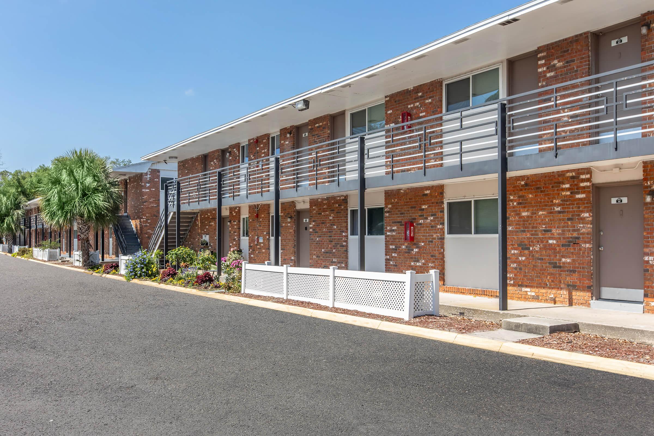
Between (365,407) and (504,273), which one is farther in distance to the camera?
(504,273)

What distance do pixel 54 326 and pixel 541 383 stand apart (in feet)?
27.2

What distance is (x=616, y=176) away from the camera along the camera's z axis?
9695 millimetres

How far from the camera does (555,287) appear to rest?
34.2 feet

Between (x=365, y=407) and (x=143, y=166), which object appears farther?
(x=143, y=166)

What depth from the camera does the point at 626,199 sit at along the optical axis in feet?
31.7

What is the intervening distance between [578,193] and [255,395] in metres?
8.01

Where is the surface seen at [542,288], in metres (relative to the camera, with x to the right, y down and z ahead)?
(4.64, 1.53, 10.64)

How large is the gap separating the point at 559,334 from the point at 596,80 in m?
5.58

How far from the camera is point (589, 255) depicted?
9.86 m

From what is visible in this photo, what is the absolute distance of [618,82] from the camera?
9695mm

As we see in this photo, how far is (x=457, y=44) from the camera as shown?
1062cm

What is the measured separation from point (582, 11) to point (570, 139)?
2.45 meters

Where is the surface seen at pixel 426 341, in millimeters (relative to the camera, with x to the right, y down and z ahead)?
(1529, 1902, 7613)

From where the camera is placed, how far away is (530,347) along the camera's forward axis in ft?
22.4

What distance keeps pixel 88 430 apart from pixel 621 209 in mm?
9737

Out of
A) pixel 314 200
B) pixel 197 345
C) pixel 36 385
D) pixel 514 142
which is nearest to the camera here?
pixel 36 385

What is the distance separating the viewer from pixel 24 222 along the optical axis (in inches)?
2121

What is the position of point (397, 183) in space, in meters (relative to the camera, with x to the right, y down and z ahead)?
(1.72, -0.83, 11.96)

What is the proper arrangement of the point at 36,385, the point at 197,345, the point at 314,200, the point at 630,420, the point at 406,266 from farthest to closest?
1. the point at 314,200
2. the point at 406,266
3. the point at 197,345
4. the point at 36,385
5. the point at 630,420

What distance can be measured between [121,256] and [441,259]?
1347cm

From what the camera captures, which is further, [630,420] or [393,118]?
[393,118]

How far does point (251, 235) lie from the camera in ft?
67.7
